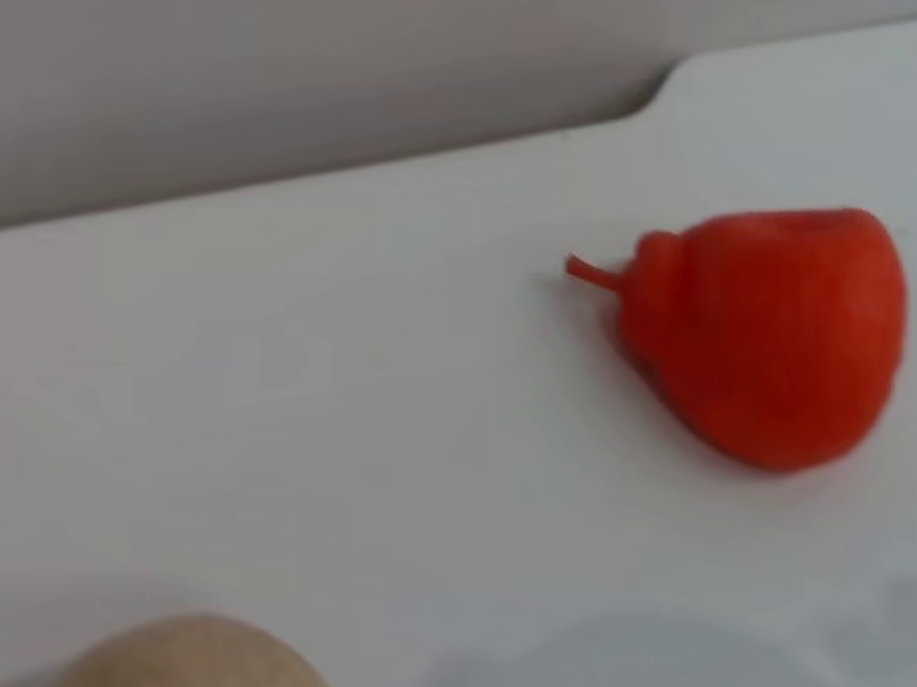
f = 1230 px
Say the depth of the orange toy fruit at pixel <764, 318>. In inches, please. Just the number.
13.4

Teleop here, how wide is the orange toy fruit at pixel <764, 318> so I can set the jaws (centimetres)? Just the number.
7.6

